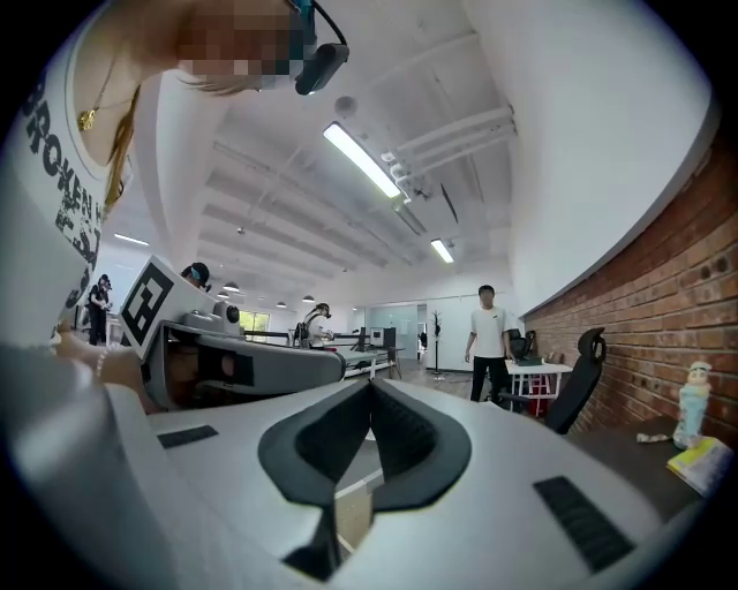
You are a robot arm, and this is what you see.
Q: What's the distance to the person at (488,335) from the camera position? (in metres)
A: Roughly 1.96 m.
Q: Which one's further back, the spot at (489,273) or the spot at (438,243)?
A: The more distant is the spot at (489,273).
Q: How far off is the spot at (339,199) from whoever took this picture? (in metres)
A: Depth: 3.04 m.
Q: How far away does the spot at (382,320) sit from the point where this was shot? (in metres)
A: 5.67 m from the camera.
